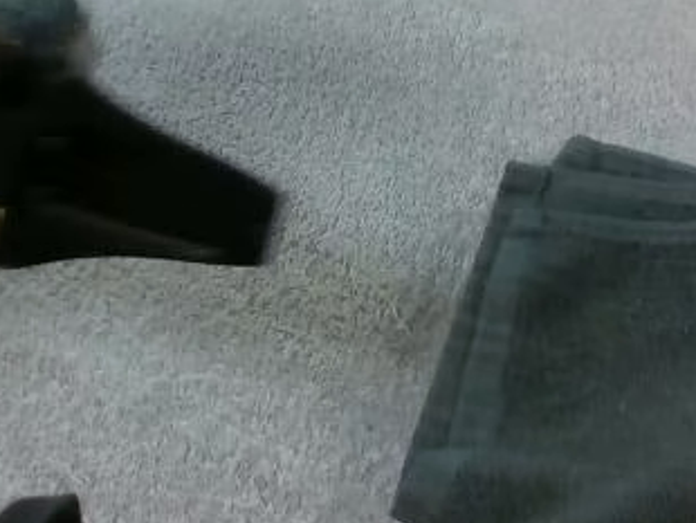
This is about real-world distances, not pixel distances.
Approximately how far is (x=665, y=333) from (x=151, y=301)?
193 mm

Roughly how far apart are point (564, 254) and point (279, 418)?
115mm

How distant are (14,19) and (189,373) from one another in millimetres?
186

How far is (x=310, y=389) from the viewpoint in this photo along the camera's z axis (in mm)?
480

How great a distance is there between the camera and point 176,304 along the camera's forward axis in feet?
1.689

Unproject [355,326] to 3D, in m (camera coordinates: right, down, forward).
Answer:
(0.003, 0.023, 0.486)

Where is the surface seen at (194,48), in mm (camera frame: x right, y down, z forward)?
(-64, -89, 573)

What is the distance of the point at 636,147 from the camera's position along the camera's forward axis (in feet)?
1.593

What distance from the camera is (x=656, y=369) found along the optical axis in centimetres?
44.1

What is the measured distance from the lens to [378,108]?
20.80 inches

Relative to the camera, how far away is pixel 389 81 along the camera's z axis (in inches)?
20.97

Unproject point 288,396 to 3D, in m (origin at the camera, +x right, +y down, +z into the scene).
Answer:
(-0.021, 0.048, 0.481)

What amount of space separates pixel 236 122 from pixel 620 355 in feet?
0.617

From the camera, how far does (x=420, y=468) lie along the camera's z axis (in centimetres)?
45.0

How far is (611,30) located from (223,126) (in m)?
0.156

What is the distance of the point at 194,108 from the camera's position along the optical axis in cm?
55.7

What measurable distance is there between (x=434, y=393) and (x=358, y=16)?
0.563ft

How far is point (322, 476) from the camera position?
463mm
